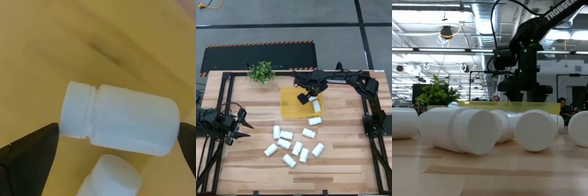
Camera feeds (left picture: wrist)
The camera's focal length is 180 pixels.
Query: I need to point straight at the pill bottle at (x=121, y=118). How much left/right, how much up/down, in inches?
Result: 0.0 in to the right, 0.4 in up
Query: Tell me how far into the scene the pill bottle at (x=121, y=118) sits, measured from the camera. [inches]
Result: 3.9 in
